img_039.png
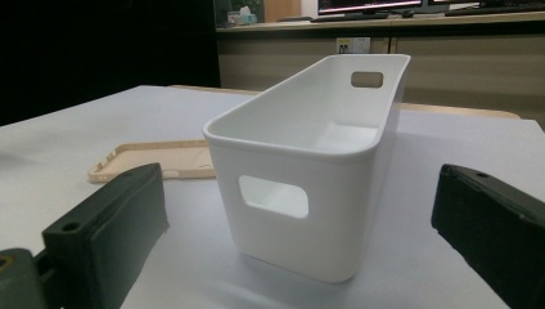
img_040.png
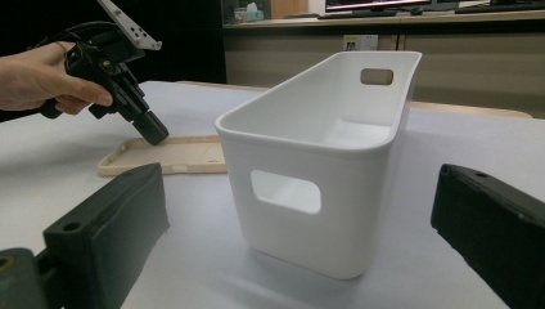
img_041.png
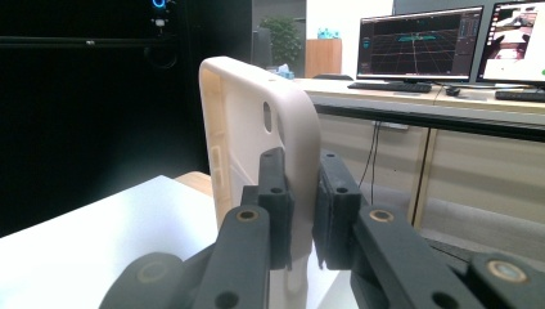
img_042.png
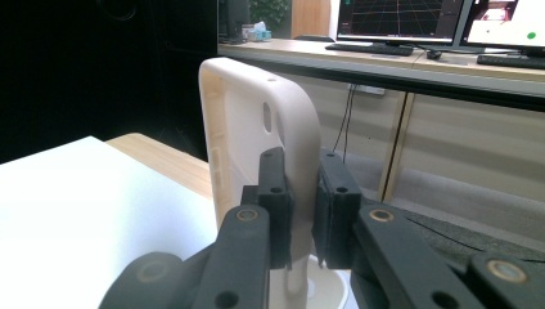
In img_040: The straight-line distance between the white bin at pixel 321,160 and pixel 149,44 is 298 millimetres.
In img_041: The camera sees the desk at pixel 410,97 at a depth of 1335 millimetres.
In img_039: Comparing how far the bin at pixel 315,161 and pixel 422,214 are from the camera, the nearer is the bin at pixel 315,161.
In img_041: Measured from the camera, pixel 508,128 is 843 millimetres away.
